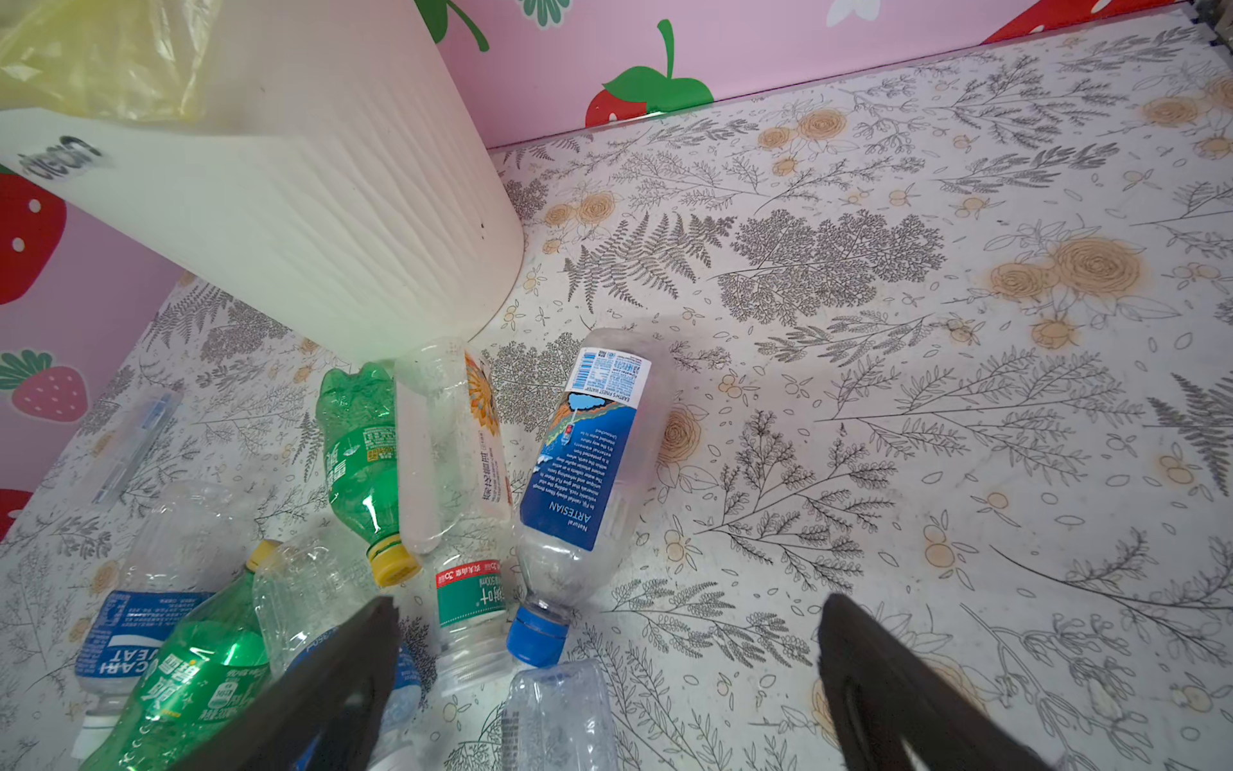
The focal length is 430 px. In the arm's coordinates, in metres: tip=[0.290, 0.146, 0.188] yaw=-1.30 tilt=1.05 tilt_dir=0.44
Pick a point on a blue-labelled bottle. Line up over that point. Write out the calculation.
Blue-labelled bottle: pixel (594, 460)
Where the gripper would land: (696, 646)
Offset right in the image ~ -0.039 m
Offset up in the image ~ 0.081 m
Image right, in the arm's axes = (cos(yaw), sin(yaw)) = (cos(-1.30), sin(-1.30)) = (0.267, -0.964)
Image up, in the arm's axes = (-sin(yaw), cos(yaw)) = (0.964, 0.267)
Move = offset right * image right + offset up * image up = -0.039 * (0.267, -0.964) + 0.081 * (0.964, 0.267) = (0.068, 0.059) m
Target = tip + move = (0.290, 0.146) + (0.068, 0.059) = (0.358, 0.205) m
Distance to move = sqrt(0.068**2 + 0.059**2) = 0.090 m
Already lined up (within 0.02 m)? 0.090 >= 0.02, so no
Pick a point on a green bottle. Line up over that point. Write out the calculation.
Green bottle: pixel (357, 453)
Where the gripper would land: (696, 646)
Offset right in the image ~ -0.212 m
Offset up in the image ~ 0.109 m
Image right, in the arm's axes = (cos(yaw), sin(yaw)) = (cos(-1.30), sin(-1.30)) = (0.267, -0.964)
Image up, in the arm's axes = (-sin(yaw), cos(yaw)) = (0.964, 0.267)
Move = offset right * image right + offset up * image up = -0.212 * (0.267, -0.964) + 0.109 * (0.964, 0.267) = (0.048, 0.233) m
Target = tip + move = (0.290, 0.146) + (0.048, 0.233) = (0.338, 0.379) m
Distance to move = sqrt(0.048**2 + 0.233**2) = 0.238 m
Already lined up (within 0.02 m)? 0.238 >= 0.02, so no
